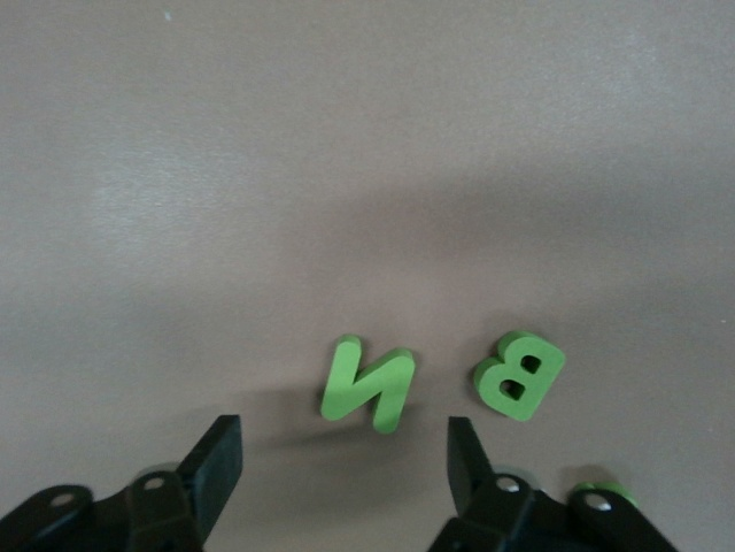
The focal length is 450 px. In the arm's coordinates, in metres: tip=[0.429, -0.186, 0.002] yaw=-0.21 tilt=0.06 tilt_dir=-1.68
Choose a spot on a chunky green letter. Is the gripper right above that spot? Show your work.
Chunky green letter: pixel (384, 380)
Spot straight below the gripper: (345, 431)
Offset right in the image ≈ 0.015 m
Offset up in the image ≈ 0.025 m
Image right, in the arm's axes = (cos(yaw), sin(yaw)) = (cos(-0.21), sin(-0.21)) = (0.978, -0.208)
Image up, in the arm's axes = (-sin(yaw), cos(yaw)) = (0.208, 0.978)
Move = offset right × image right + offset up × image up = 0.015 × (0.978, -0.208) + 0.025 × (0.208, 0.978) = (0.020, 0.021) m
Target = tip + move = (0.429, -0.186) + (0.020, 0.021) = (0.449, -0.165) m
Distance to move = √(0.020² + 0.021²) = 0.029 m
Lined up (within 0.02 m)? 0.029 ≥ 0.02, so no
